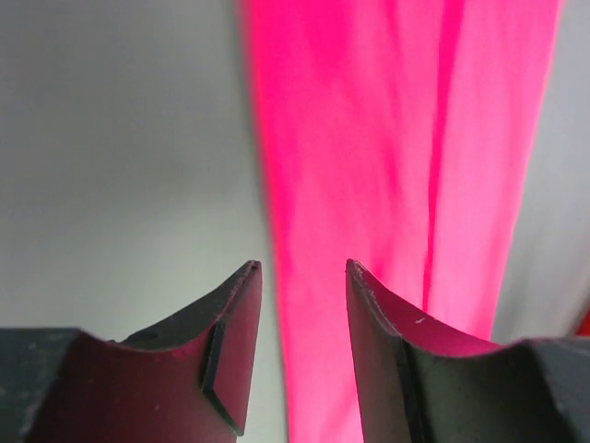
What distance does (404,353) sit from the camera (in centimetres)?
6.2

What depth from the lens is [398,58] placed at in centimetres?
19.7

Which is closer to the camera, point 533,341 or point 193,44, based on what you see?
point 533,341

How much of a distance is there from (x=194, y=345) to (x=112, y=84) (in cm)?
12.2

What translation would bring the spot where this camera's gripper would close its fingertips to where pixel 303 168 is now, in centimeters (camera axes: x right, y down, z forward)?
(0.1, -4.8, 4.6)

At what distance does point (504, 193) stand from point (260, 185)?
0.226 metres

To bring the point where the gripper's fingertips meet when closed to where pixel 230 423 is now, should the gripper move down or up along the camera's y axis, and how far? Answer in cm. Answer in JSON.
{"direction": "down", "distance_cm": 3.2}

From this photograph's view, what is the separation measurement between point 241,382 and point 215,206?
0.317 feet

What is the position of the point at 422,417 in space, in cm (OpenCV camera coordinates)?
(2.1, 3.3, 6.0)

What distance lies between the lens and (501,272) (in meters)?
0.352

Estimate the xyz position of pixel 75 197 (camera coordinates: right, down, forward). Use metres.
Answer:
(-0.094, -0.011, 0.150)

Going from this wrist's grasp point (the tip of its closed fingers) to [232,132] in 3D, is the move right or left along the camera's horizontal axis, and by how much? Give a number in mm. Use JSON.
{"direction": "left", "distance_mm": 33}

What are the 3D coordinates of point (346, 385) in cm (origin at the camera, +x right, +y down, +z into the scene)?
(3.8, 13.4, 29.5)

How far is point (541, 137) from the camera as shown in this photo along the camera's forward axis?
298mm

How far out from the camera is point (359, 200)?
0.224 metres

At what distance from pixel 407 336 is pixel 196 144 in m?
0.130

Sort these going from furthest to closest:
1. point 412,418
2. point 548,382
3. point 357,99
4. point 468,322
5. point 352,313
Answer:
point 468,322 > point 357,99 > point 352,313 > point 412,418 > point 548,382

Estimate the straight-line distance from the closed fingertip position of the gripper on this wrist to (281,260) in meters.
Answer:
0.065

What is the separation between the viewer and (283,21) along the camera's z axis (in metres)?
0.161

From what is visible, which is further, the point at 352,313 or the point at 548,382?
the point at 352,313

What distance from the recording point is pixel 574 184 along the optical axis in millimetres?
358

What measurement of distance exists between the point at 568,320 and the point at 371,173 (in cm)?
46.6

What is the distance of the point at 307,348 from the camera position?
25.4 cm

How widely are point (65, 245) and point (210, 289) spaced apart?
7.3 cm

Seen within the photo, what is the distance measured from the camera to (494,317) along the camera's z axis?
382 millimetres

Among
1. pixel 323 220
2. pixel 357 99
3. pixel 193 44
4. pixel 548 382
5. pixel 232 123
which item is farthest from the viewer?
pixel 323 220

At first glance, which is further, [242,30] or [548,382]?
[242,30]
